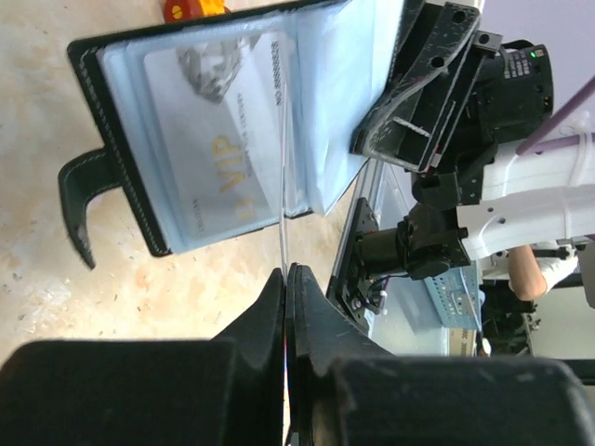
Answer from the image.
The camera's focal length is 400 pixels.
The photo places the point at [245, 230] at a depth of 18.7 centimetres.
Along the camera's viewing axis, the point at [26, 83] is 20.8 centimetres out.
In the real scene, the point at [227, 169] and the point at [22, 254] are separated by 11.6 centimetres, point to point.
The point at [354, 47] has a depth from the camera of 16.5 centimetres.
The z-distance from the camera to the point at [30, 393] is 3.1 centimetres.
